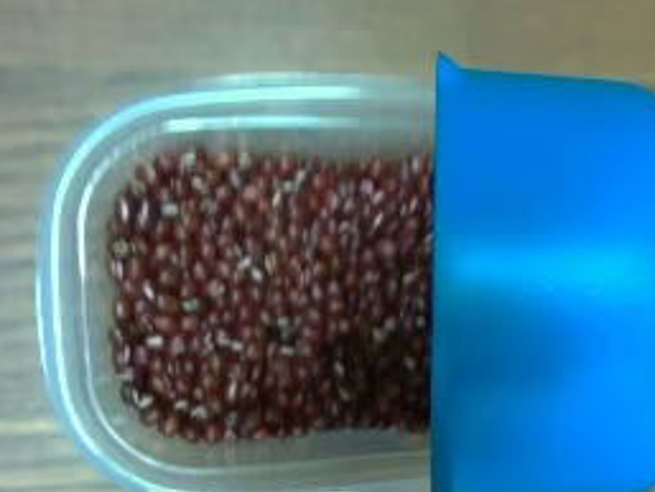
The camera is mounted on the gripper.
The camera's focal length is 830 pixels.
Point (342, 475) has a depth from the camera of 9.1in.
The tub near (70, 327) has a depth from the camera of 9.0in.
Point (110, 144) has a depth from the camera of 9.2in.
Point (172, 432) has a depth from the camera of 10.1in.
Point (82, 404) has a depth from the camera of 8.9in.
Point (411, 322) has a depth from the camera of 10.7in.
